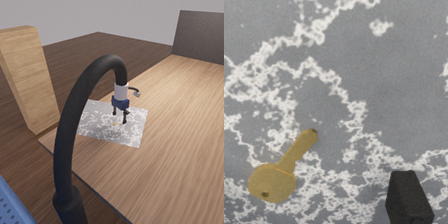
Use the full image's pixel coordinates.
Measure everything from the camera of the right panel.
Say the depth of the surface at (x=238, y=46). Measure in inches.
5.1 inches
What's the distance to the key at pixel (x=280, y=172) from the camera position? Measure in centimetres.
16.1 centimetres
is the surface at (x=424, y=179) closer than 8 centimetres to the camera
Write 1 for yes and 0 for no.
0
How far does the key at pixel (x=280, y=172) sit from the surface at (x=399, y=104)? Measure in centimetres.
6.1 centimetres
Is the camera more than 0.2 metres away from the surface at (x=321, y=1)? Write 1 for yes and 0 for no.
0
